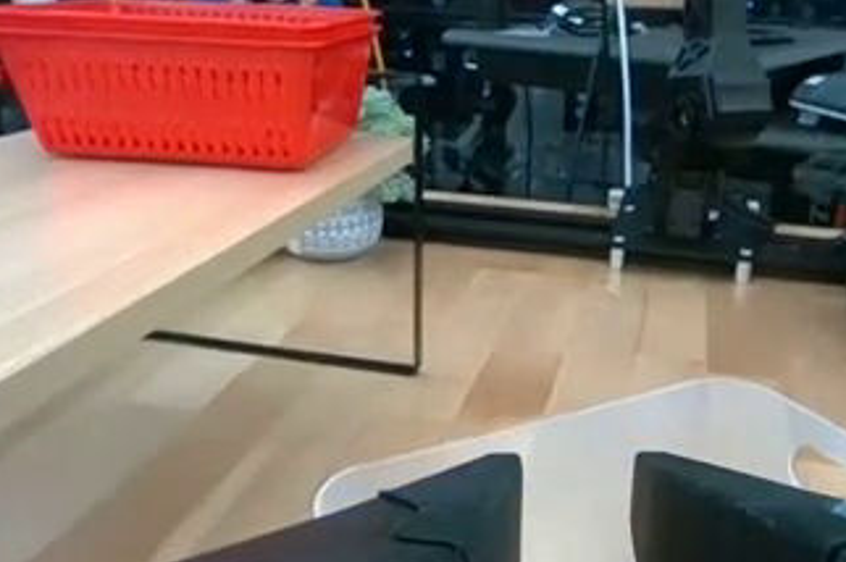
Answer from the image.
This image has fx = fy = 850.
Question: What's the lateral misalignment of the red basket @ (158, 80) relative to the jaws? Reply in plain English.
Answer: 160 millimetres to the left, approximately.

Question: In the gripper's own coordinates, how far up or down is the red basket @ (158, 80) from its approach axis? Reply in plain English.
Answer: Just 40 millimetres up.

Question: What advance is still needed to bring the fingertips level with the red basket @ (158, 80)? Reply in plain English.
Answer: Roughly 289 millimetres ahead of the tips.

